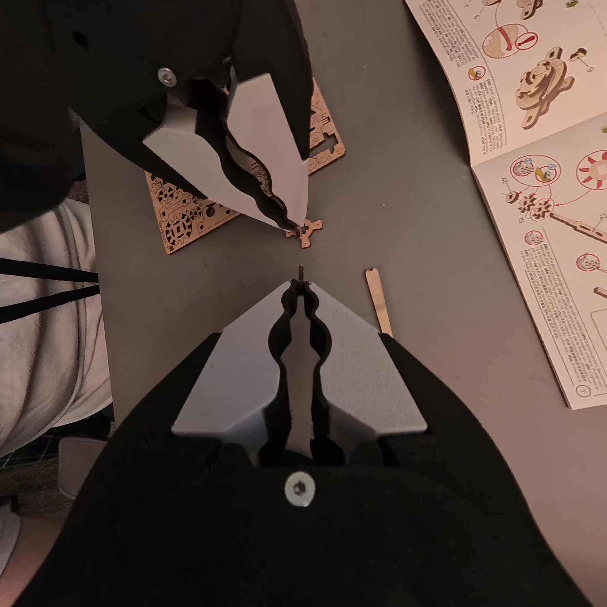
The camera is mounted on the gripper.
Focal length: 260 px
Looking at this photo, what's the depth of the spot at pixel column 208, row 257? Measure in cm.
Around 23.5 centimeters.
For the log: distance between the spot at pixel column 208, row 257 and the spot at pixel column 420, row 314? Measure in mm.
I get 179 millimeters.
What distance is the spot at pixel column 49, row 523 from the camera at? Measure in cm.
It's roughly 24.4 centimeters from the lens.
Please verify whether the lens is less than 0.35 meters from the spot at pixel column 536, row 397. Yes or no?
Yes
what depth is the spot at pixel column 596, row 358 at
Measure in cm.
Looks like 14.2 centimeters.
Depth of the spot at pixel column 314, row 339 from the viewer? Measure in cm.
10.8 centimeters, roughly.
